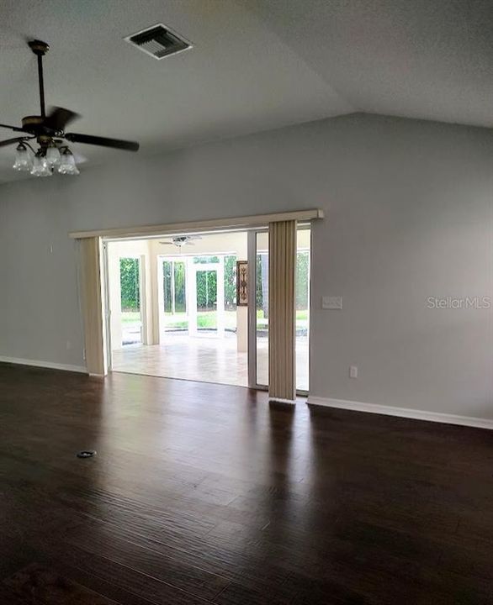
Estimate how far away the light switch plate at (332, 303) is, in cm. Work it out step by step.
Edge pixels: (321, 303), (342, 303)
Actual size ≈ 23.9 cm
Apparent size = 342 - 321 = 21 px
Focal length ≈ 390 px
Depth = focal length * actual size / apparent size = 390 * 23.9 / 21 = 443.9 cm
